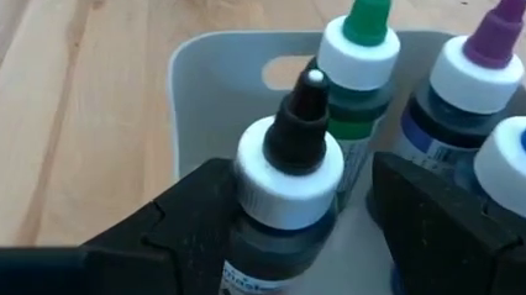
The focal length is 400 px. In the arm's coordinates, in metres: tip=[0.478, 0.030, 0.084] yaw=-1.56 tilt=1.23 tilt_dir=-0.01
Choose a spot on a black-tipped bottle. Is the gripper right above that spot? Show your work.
Black-tipped bottle: pixel (285, 184)
Where the gripper would land: (305, 166)
Gap right in the image ≈ -0.007 m
Gap up in the image ≈ -0.014 m
Image right, in the arm's axes = (cos(yaw), sin(yaw)) = (cos(-1.56), sin(-1.56)) = (0.011, -1.000)
Image up, in the arm's axes = (-sin(yaw), cos(yaw)) = (1.000, 0.011)
Move = gap right × image right + gap up × image up = -0.007 × (0.011, -1.000) + (-0.014) × (1.000, 0.011) = (-0.014, 0.007) m
New position = tip + move = (0.478, 0.030) + (-0.014, 0.007) = (0.464, 0.037) m
Length of the move = √((-0.014)² + 0.007²) = 0.016 m
Lined up (within 0.02 m)? 0.016 < 0.02, so yes
